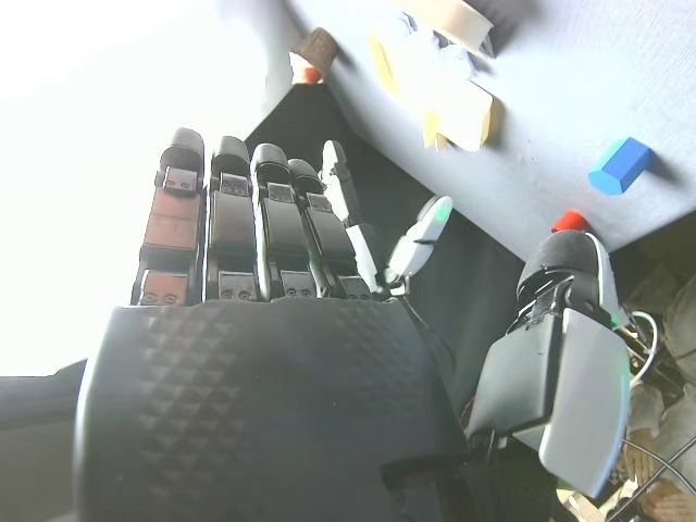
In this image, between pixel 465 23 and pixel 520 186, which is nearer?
pixel 465 23

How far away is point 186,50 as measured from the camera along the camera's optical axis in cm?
54.0

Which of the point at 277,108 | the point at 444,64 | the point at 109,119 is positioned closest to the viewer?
the point at 444,64

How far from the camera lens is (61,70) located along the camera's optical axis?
0.454m

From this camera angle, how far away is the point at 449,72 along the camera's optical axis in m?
0.389

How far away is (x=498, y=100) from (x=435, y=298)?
547 mm

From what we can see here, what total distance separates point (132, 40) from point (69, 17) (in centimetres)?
8.0

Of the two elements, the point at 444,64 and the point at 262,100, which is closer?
the point at 444,64

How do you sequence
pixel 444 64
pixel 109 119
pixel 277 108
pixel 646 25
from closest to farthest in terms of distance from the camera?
pixel 646 25
pixel 444 64
pixel 109 119
pixel 277 108

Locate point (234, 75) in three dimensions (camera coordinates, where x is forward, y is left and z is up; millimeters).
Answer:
(617, 210, 373)

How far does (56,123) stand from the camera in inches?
19.28

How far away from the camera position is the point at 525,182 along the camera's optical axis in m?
0.495

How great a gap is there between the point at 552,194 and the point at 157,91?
633mm

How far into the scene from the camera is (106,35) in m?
0.461

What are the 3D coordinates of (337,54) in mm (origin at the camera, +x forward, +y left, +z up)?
(585, 21, 388)

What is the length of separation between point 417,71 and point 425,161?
0.958 feet

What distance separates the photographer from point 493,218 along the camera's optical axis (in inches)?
28.21

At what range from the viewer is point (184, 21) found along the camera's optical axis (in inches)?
20.05

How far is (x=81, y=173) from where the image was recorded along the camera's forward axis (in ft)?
1.828

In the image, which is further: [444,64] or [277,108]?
[277,108]

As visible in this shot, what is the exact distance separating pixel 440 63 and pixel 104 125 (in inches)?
20.47

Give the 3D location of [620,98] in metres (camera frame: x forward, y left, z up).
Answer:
(0.265, -0.218, 0.147)

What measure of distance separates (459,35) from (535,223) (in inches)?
15.73
